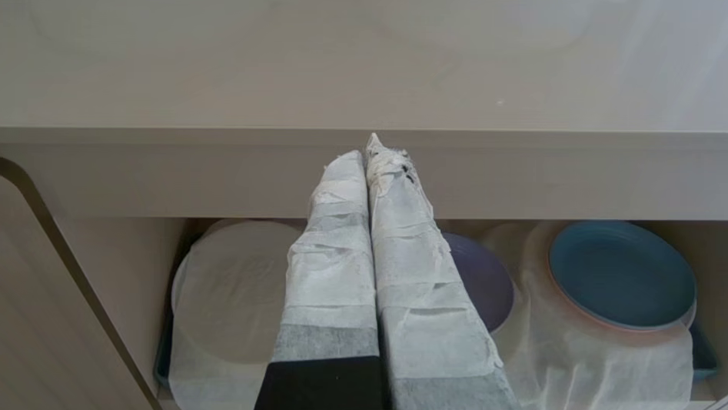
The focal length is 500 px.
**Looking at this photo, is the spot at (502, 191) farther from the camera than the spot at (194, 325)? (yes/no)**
No.

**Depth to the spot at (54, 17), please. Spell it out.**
Forty centimetres.

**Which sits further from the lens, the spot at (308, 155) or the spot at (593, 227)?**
The spot at (593, 227).

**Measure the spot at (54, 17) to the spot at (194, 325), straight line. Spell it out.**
Forty-two centimetres.

